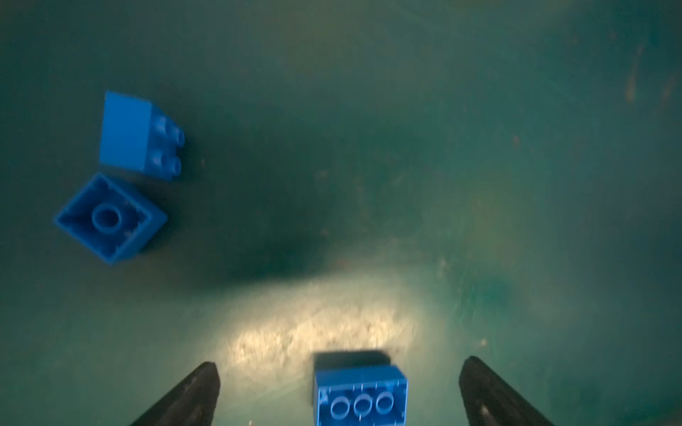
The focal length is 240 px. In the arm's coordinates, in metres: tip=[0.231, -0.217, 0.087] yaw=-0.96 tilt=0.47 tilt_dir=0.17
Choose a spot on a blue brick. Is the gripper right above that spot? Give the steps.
Blue brick: pixel (110, 218)
Going straight down, the gripper lands at: (310, 301)
Error right in the image ≈ -0.111 m
Error up in the image ≈ 0.057 m
Image right, in the arm's axes = (cos(yaw), sin(yaw)) = (cos(-0.96), sin(-0.96)) = (0.574, -0.819)
Image up, in the arm's axes = (-sin(yaw), cos(yaw)) = (0.819, 0.574)
Move = error right × image right + error up × image up = -0.111 × (0.574, -0.819) + 0.057 × (0.819, 0.574) = (-0.017, 0.124) m
New position = tip + move = (0.231, -0.217) + (-0.017, 0.124) = (0.214, -0.093) m
Distance to move = √((-0.017)² + 0.124²) = 0.125 m
Lined up (within 0.02 m)? 0.125 ≥ 0.02, so no
